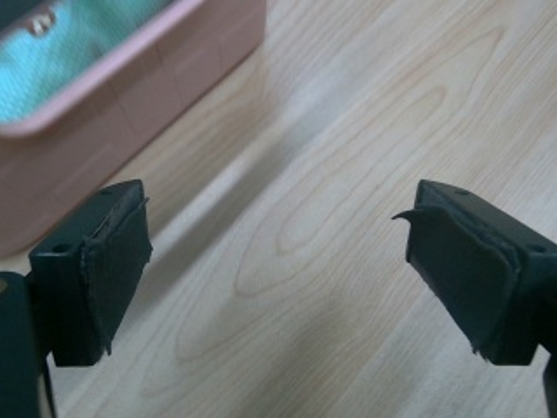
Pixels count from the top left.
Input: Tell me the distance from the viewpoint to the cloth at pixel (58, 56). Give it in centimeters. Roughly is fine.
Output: 13 cm
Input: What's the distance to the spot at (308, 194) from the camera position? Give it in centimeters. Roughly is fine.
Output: 15 cm
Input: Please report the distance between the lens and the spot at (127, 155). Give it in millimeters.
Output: 150 mm
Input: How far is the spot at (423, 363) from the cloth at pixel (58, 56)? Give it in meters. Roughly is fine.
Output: 0.17 m
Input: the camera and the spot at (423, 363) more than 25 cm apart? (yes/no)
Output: No
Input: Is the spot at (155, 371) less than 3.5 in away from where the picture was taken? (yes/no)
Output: No
